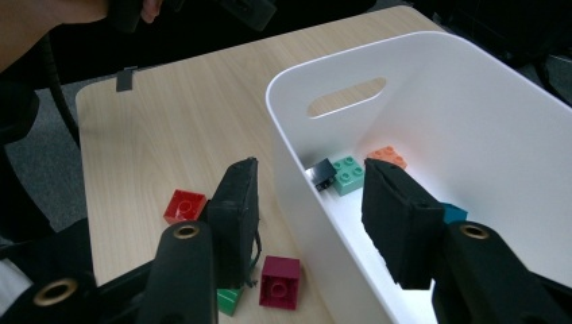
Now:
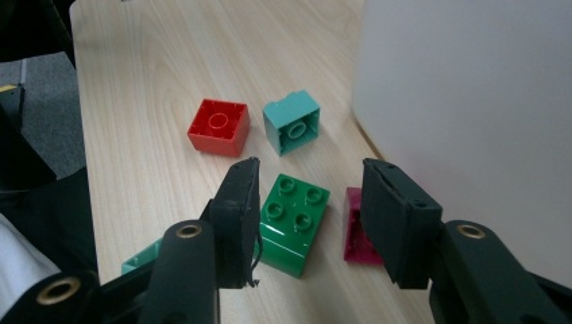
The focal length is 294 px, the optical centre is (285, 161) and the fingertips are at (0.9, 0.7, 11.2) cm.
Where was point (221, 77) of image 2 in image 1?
[190, 165]
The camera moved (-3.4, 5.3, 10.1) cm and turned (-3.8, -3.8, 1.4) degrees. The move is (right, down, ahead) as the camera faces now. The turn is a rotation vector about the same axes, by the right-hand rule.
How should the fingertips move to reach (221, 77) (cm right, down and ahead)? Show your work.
Same point in image 1: (190, 165)
Lens distortion: small
Without the rotation = (190, 165) rotated by (3.8, 3.8, -1.4) degrees = (211, 148)
Shift in y = 148 − 77 = 71 px
Pixels from centre = 148 − 161 = -13 px
Depth = (focal length × move down − pixels from centre × move ahead) / shift = (294 × 5.3 − (-13) × 10.1) / 71 = (1558.2 − (-131.3)) / 71 = 1689.5 / 71 = 23.8 cm
Right of the camera = (x − centre x) × depth / focal length = (221 − 285) × 23.8 / 294 = -5.2 cm
Down from the camera = (y − centre y) × depth / focal length = (77 − 161) × 23.8 / 294 = -6.8 cm
Offset = (right, down, depth) − fingertips = (-5.2, -6.8, 23.8) − (0.9, 0.7, 11.2) = (-6.1, -7.5, 12.6) cm
Is that point where the fingertips would close? no
